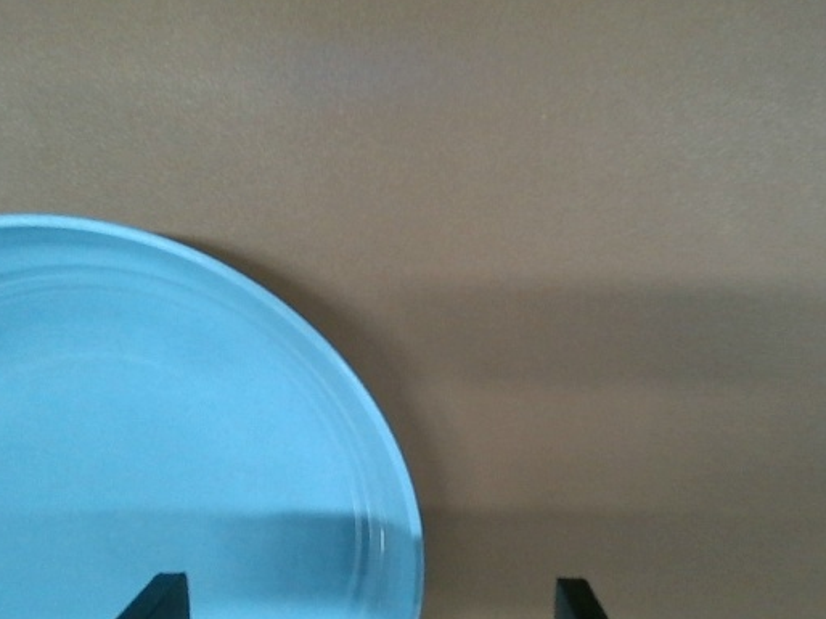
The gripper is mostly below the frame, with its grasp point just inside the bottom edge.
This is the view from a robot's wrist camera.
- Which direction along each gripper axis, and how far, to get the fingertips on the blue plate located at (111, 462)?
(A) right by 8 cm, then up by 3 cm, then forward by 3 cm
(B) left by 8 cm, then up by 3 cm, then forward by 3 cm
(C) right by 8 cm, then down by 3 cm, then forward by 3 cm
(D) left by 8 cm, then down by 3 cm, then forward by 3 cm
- B
